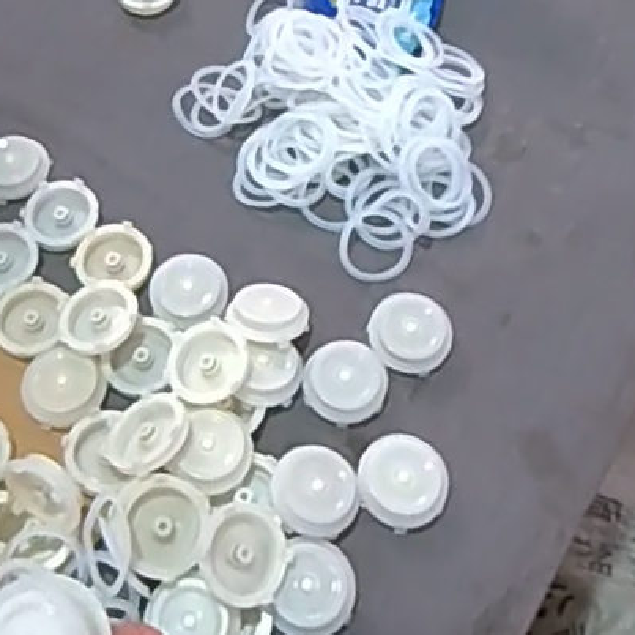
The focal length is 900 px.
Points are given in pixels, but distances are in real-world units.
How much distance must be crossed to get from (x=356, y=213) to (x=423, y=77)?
0.133 meters

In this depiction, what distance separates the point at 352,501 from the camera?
0.619m

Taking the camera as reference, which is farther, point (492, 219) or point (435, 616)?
point (492, 219)

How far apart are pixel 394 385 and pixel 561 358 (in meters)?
0.124

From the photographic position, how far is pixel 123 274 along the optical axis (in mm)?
697

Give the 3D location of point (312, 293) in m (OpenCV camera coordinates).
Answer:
(-0.005, -0.020, 0.701)

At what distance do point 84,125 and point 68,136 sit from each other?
0.017 metres

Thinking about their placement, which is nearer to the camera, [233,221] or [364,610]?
[364,610]

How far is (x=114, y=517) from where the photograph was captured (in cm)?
58.5

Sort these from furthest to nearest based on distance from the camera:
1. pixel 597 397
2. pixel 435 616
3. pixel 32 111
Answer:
1. pixel 32 111
2. pixel 597 397
3. pixel 435 616

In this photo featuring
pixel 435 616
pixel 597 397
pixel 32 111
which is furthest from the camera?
pixel 32 111

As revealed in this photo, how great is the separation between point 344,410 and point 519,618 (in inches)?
6.54

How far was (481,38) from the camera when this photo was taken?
2.676ft

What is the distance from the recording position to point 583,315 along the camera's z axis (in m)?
0.706

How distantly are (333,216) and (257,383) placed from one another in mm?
159

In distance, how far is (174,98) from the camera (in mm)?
770

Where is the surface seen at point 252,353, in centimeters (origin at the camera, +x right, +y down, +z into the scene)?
(-4.7, 2.4, 64.6)

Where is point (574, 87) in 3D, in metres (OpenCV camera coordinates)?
(0.226, -0.205, 0.801)

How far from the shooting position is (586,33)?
82.7 centimetres

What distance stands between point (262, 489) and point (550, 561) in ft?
0.626

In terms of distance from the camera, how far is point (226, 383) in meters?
0.628

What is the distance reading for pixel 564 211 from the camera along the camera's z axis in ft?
2.446

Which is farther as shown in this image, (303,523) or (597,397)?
(597,397)
